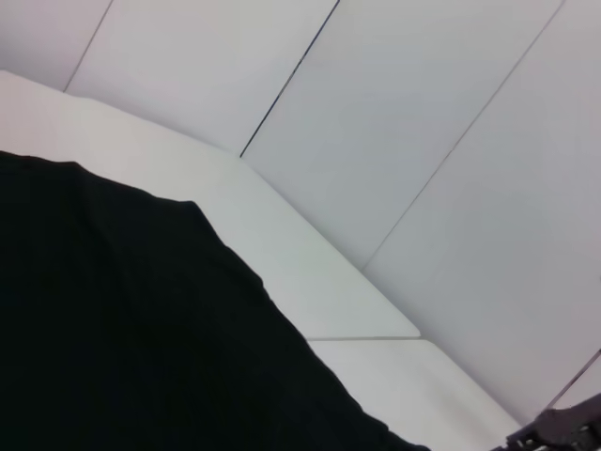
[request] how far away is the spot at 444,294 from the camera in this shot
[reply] 996 mm
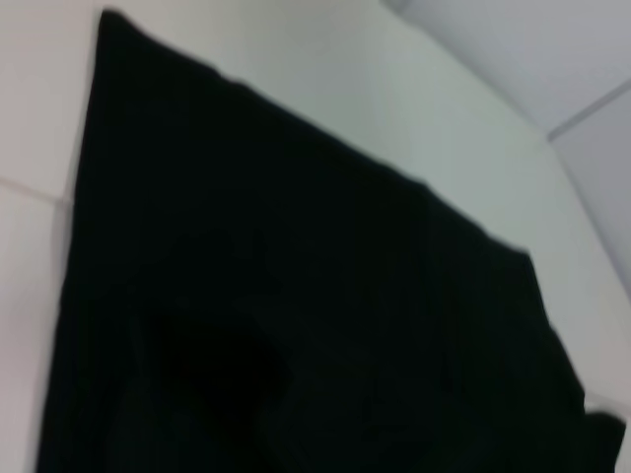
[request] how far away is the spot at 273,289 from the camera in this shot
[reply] 374 mm
